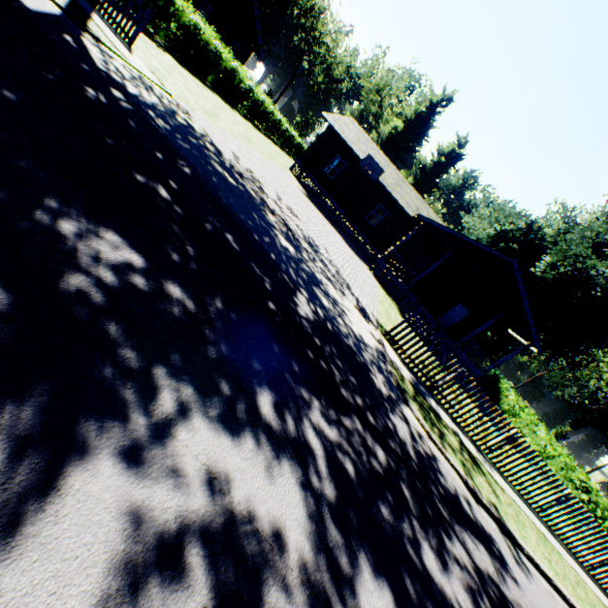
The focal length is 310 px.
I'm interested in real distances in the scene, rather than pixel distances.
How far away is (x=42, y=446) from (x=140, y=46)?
15016 millimetres

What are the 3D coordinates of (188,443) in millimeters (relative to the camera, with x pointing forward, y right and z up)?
(2349, -871, -1053)

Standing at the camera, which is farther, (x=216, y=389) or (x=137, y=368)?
(x=216, y=389)

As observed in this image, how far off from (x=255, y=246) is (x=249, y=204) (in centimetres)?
228

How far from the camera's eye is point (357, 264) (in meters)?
18.0

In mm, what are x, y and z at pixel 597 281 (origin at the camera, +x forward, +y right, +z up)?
(26827, 25368, 1935)

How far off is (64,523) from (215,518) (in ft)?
2.99

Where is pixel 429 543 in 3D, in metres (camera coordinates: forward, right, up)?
(3.99, 1.60, -3.05)

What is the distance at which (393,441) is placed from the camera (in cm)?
522

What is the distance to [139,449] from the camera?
2.05 meters

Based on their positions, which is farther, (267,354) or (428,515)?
(428,515)

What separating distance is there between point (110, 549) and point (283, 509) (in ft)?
4.50

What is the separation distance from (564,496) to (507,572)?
6.56 m

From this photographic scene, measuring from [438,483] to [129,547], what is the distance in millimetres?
5424

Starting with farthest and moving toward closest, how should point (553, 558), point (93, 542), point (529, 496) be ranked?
point (529, 496), point (553, 558), point (93, 542)

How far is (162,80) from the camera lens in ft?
34.0

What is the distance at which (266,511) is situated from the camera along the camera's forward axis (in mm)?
2474

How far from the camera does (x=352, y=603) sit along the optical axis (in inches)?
99.3

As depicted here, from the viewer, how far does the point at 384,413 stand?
5.75 meters

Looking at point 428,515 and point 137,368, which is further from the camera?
point 428,515

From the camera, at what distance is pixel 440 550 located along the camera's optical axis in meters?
4.09

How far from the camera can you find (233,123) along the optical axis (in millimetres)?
17302

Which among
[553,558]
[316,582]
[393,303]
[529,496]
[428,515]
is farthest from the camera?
[393,303]
